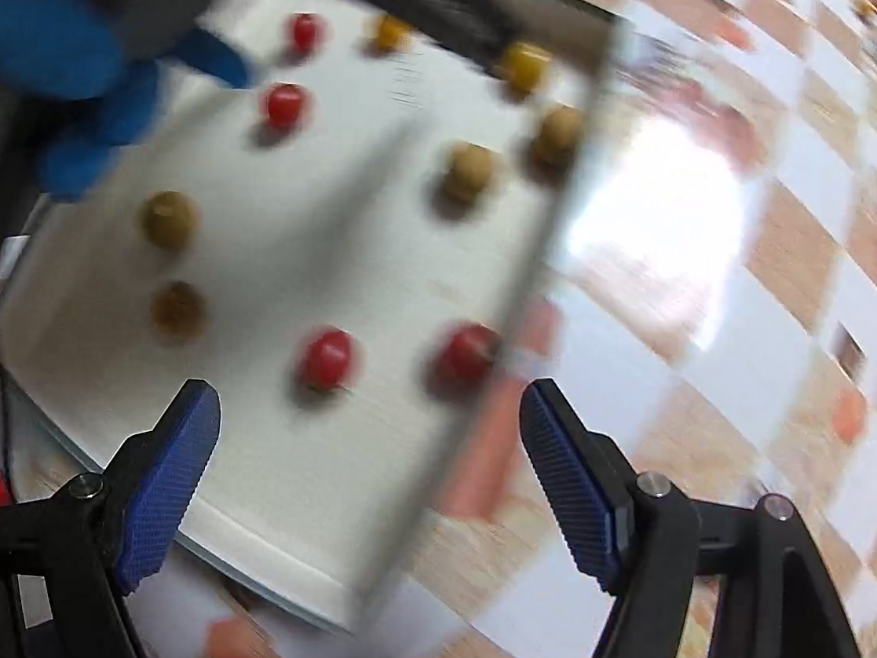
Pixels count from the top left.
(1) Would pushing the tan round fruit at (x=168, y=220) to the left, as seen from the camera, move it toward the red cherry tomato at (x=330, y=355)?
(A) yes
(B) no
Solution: B
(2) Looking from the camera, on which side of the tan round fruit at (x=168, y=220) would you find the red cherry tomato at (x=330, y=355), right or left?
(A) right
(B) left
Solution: A
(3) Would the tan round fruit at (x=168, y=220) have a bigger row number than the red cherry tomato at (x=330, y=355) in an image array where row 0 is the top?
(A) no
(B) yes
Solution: A
